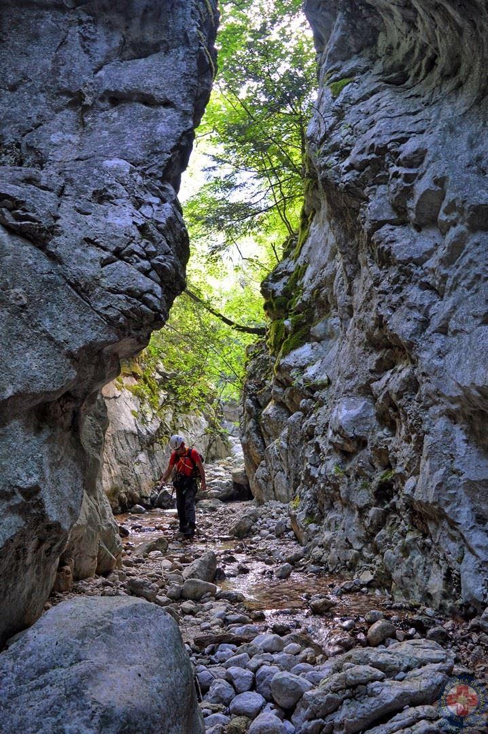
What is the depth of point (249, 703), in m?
3.75
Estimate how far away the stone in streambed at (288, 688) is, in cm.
371.1
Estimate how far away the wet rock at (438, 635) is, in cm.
437.9
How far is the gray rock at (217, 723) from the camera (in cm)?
360.2
